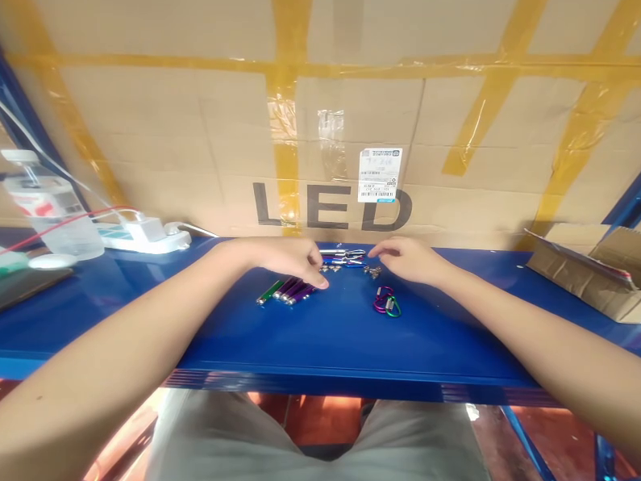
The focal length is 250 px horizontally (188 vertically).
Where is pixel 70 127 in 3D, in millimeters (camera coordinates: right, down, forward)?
(-438, -258, 504)

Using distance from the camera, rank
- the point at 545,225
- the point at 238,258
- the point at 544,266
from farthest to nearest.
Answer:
the point at 545,225 → the point at 544,266 → the point at 238,258

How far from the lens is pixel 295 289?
1.199 feet

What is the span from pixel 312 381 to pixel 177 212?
530 mm

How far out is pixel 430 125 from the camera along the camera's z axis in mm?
438

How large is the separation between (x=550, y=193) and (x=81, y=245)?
0.894 meters

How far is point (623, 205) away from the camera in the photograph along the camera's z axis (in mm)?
471

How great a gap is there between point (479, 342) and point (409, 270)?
0.141m

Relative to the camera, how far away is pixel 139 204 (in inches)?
23.10

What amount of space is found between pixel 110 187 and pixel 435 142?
64.8cm

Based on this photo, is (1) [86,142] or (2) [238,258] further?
(1) [86,142]

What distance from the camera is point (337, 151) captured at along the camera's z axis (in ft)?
1.594

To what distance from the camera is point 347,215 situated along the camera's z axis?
553mm

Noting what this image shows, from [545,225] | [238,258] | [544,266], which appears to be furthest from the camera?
[545,225]

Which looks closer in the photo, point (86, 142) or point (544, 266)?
point (544, 266)

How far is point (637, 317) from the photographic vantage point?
0.292m

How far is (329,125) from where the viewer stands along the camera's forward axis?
0.463 m

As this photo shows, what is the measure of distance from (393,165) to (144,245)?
0.499m

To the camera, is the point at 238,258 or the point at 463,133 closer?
the point at 238,258

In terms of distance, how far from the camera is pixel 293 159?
0.505 m

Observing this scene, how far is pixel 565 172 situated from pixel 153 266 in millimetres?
830

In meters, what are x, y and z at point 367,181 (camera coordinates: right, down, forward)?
(0.094, -0.150, 0.508)

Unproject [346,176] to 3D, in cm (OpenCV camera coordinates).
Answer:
(5.2, -16.3, 51.1)
